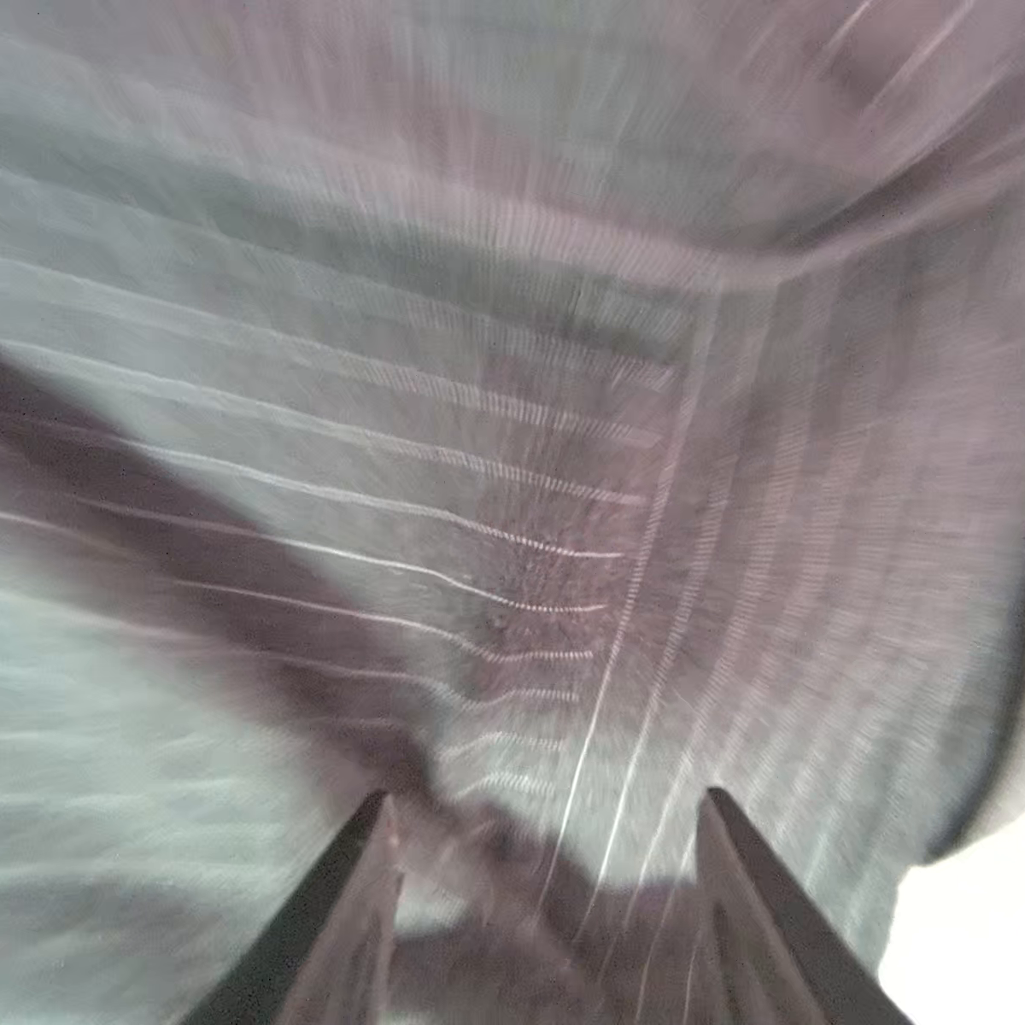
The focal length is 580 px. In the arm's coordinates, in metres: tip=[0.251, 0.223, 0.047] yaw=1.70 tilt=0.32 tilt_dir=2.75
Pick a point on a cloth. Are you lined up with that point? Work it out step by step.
Cloth: pixel (269, 445)
Going straight down, the gripper lands at: (512, 694)
Gap right in the image ~ -0.048 m
Gap up in the image ~ 0.056 m
Image right, in the arm's axes = (cos(yaw), sin(yaw)) = (cos(1.70), sin(1.70)) = (-0.129, 0.992)
Image up, in the arm's axes = (-sin(yaw), cos(yaw)) = (-0.992, -0.129)
Move = gap right * image right + gap up * image up = -0.048 * (-0.129, 0.992) + 0.056 * (-0.992, -0.129) = (-0.049, -0.055) m
Target = tip + move = (0.251, 0.223) + (-0.049, -0.055) = (0.202, 0.168) m
Distance to move = sqrt((-0.049)**2 + (-0.055)**2) = 0.074 m
Lined up (within 0.02 m)? 0.074 >= 0.02, so no
